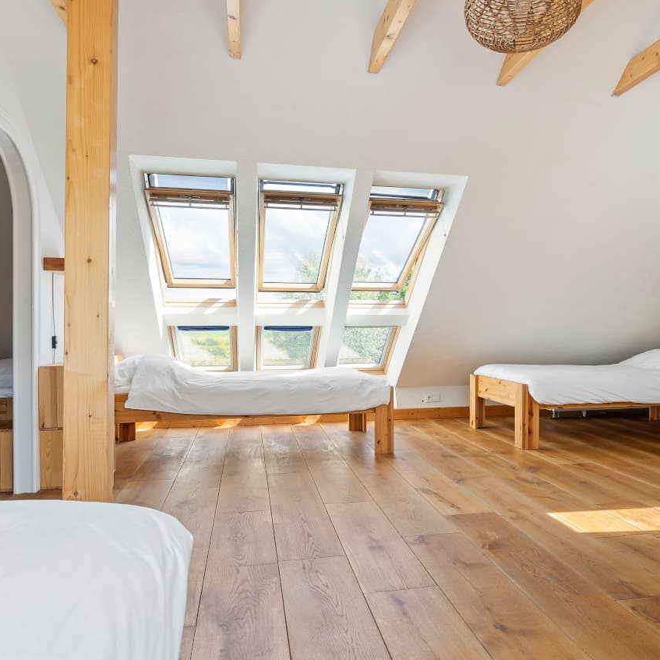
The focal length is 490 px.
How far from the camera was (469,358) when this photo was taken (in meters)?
4.83

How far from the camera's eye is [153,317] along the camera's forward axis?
3.97 m

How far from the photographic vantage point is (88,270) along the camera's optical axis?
1.78 meters

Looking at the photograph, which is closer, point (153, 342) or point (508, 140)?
point (508, 140)

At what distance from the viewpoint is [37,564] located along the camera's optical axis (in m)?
0.75

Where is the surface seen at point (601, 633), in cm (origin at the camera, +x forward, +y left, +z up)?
(154, -82, -92)

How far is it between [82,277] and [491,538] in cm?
199

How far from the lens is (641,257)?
425 cm

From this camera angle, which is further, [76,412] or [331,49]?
[331,49]

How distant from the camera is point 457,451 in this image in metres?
3.67

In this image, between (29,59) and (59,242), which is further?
(59,242)

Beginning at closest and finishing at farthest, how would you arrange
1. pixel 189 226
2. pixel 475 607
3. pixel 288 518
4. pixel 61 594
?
pixel 61 594
pixel 475 607
pixel 288 518
pixel 189 226

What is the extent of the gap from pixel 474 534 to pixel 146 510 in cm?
161

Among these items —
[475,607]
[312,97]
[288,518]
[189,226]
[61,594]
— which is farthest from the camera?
[189,226]

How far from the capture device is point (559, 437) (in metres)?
4.22

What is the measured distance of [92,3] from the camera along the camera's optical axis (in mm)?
1778

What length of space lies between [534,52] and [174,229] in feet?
9.03

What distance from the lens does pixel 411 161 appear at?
10.8ft

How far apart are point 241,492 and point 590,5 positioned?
3296 millimetres

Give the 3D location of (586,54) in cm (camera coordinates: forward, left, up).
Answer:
(293, -151, 163)

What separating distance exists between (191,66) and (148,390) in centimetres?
204

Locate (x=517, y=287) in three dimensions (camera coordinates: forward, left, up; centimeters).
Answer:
(425, -159, 36)

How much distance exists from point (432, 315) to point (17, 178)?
3184 mm
